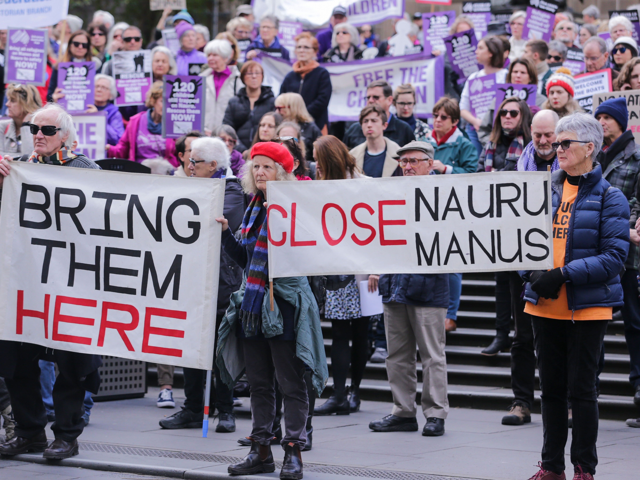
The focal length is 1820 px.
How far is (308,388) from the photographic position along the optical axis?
13.1m

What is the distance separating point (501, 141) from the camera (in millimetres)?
17141

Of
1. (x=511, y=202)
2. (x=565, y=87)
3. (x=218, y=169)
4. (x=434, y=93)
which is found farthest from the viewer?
(x=434, y=93)

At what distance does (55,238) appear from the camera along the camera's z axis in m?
12.1

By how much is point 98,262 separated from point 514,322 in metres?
6.20

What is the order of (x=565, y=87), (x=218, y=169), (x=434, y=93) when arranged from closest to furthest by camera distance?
1. (x=218, y=169)
2. (x=565, y=87)
3. (x=434, y=93)

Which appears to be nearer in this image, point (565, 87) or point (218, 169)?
point (218, 169)

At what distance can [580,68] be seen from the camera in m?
25.8

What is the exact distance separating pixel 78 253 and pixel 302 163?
171 cm

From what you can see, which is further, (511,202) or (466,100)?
(466,100)

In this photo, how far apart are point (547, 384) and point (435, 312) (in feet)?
12.3

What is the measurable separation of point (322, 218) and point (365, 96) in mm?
15155

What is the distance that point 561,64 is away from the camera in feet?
85.6

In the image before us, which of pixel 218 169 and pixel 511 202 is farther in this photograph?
pixel 218 169

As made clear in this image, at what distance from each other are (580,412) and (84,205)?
12.1ft

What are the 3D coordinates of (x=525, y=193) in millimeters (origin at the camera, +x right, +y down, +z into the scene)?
(1236, -283, 10949)

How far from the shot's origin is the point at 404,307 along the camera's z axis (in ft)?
47.8

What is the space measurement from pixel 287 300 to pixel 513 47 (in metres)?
19.3

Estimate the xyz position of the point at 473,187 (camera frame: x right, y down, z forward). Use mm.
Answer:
(944, -326, 11188)

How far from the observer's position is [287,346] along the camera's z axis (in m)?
11.5

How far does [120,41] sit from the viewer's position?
3089 centimetres

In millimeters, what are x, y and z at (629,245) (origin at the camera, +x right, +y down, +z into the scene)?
(1954, 32, 11479)

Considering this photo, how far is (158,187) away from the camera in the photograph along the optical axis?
11.8 meters
